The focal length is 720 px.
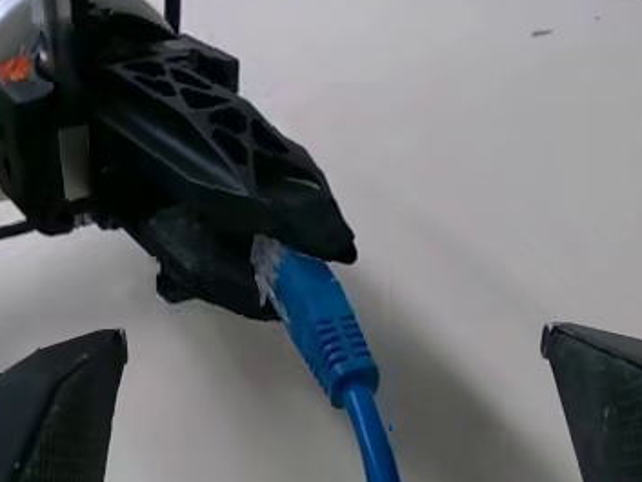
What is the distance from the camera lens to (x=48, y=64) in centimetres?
16.4

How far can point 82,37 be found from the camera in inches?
6.35

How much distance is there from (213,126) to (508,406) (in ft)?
0.448

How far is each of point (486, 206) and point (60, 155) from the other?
0.178 m

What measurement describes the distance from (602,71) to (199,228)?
239 millimetres

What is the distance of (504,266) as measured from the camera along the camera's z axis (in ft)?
0.878

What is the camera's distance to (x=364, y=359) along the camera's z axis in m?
0.117

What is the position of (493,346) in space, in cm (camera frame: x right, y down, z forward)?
(5.7, 3.6, 24.5)

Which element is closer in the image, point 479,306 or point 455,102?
point 479,306

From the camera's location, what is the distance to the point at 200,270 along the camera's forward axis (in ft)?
0.511

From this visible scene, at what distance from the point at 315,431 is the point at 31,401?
0.585 ft

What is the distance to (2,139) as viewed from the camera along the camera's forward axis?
17.2 centimetres

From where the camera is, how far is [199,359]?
28.1cm

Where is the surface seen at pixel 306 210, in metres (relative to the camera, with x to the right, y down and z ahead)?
(-0.003, -0.005, 0.130)

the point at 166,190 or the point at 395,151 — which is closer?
the point at 166,190

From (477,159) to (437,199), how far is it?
28 millimetres

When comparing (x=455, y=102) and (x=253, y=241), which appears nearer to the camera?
(x=253, y=241)

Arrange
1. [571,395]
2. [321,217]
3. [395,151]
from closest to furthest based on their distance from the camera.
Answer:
[571,395]
[321,217]
[395,151]

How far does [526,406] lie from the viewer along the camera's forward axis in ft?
0.737

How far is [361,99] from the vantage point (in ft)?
1.254

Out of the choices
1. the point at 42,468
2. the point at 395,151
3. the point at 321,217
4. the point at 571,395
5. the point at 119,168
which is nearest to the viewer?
the point at 42,468

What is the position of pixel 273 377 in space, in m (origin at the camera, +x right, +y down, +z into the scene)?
(-0.018, 0.050, 0.263)

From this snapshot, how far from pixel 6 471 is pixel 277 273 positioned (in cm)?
7.7
